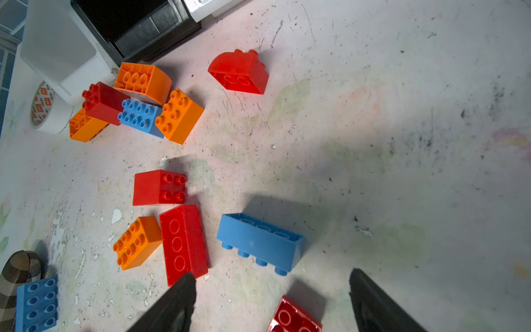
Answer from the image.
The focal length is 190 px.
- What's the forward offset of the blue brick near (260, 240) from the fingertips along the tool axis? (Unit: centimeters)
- It's 4 cm.
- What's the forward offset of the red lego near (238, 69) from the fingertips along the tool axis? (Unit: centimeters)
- It's 12 cm.
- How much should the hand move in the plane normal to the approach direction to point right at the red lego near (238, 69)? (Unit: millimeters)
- Shift 28 mm to the left and 90 mm up.
